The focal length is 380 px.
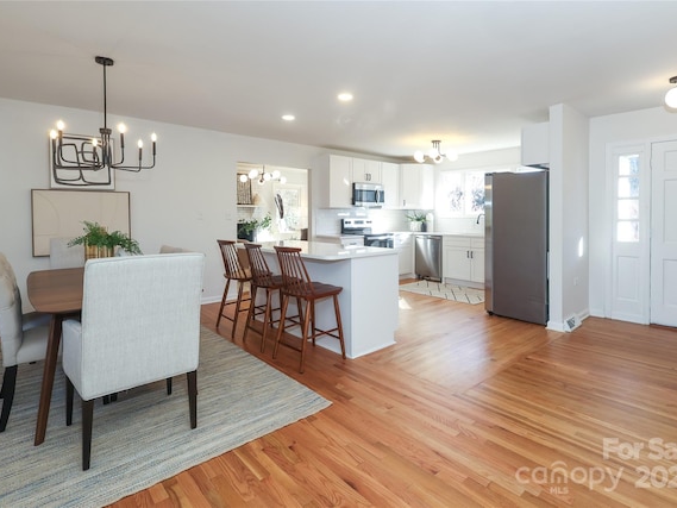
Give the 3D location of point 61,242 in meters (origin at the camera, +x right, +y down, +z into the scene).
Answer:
(-2.56, -0.11, 3.56)

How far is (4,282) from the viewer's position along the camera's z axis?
207cm

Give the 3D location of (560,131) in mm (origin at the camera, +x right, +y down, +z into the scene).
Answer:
(2285, -1258, 3860)

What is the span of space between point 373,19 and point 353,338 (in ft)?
7.61

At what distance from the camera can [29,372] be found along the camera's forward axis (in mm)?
2953

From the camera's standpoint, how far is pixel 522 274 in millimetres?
4291

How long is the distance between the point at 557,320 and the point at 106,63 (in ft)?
15.5

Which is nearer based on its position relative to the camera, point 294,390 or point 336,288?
point 294,390

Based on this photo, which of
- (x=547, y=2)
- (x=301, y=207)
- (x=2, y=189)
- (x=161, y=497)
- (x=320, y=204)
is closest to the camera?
(x=161, y=497)

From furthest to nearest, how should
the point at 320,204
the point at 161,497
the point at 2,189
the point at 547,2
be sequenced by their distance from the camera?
the point at 320,204
the point at 2,189
the point at 547,2
the point at 161,497

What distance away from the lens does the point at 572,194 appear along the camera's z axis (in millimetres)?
4107

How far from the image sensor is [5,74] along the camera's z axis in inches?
124

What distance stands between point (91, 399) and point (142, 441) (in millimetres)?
418

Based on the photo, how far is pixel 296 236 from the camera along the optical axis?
28.2 ft

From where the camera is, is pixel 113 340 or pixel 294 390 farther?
pixel 294 390

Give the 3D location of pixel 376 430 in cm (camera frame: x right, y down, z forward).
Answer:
(22, 99, 214)

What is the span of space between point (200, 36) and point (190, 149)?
267cm

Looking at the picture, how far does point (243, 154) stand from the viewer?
5.41 meters

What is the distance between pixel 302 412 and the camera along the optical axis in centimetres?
235

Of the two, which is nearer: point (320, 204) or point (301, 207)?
point (320, 204)

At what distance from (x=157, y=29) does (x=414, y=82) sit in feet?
6.50

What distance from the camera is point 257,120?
179 inches

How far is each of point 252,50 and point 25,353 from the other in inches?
92.3
